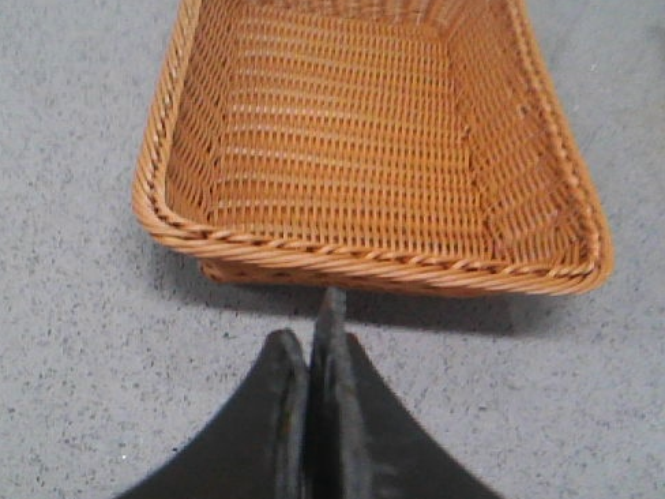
1. Depth to the spot at (70, 153), please.
1. 261 millimetres
2. 411 millimetres
2.
2. Depth to the spot at (402, 340), please.
1. 367 millimetres
2. 558 millimetres
1.
3. Depth to the spot at (64, 340), please.
1. 1515 millimetres
2. 709 millimetres
3. 3238 millimetres
4. 332 millimetres
4.
4. Depth to the spot at (657, 237), please.
1. 145 millimetres
2. 457 millimetres
3. 257 millimetres
4. 82 millimetres
2.
5. Depth to the spot at (96, 4), please.
1. 960 millimetres
2. 519 millimetres
3. 281 millimetres
4. 152 millimetres
2.
6. Depth to the spot at (376, 126), please.
1. 1107 millimetres
2. 294 millimetres
3. 458 millimetres
4. 712 millimetres
3.
7. The spot at (483, 267) is how far from the camera?
1. 65 millimetres
2. 189 millimetres
3. 111 millimetres
4. 322 millimetres
4.
8. How far do you reckon the spot at (483, 267) is from the spot at (402, 340)?
1. 41 millimetres
2. 118 millimetres
3. 200 millimetres
4. 69 millimetres
4.
